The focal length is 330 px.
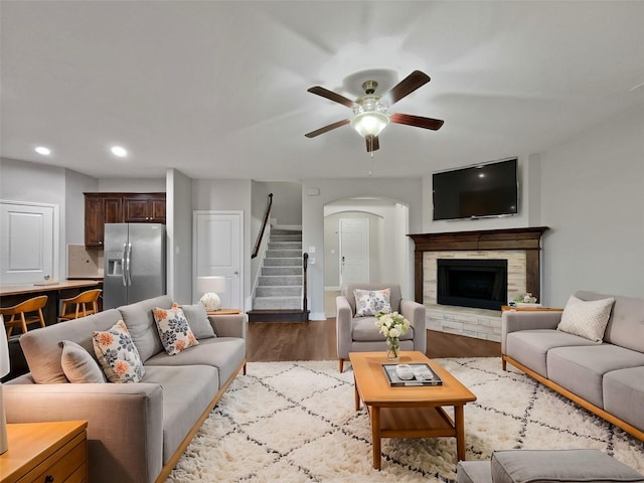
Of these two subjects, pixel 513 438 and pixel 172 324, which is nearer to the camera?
pixel 513 438

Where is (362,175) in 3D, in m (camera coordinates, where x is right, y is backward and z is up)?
(0.74, -6.05, 1.20)

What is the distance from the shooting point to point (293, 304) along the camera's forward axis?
6496 mm

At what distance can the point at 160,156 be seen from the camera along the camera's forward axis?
4.73 metres

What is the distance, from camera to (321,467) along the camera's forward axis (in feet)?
6.43

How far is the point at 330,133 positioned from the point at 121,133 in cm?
242

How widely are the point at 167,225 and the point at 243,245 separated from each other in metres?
1.35

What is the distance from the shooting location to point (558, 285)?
4359mm

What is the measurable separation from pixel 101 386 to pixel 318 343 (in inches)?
126

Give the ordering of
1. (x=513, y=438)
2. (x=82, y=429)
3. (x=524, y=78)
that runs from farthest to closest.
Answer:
(x=524, y=78) → (x=513, y=438) → (x=82, y=429)

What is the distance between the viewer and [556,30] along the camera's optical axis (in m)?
2.08

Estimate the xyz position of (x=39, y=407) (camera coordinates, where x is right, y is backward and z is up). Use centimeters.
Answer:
(-135, -160, -79)

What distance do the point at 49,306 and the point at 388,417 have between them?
480cm

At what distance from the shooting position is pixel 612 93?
291 centimetres

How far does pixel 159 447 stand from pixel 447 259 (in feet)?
16.5

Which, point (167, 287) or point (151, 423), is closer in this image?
point (151, 423)

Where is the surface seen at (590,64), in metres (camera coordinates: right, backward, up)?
(1.98, -2.46, 1.31)

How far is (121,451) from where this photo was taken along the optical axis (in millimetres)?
1538

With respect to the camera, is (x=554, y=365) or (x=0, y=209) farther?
(x=0, y=209)

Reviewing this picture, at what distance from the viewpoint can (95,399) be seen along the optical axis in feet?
5.15

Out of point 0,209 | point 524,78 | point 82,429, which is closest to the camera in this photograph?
point 82,429

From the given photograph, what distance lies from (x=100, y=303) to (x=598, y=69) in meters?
6.98

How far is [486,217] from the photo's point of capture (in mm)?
5145
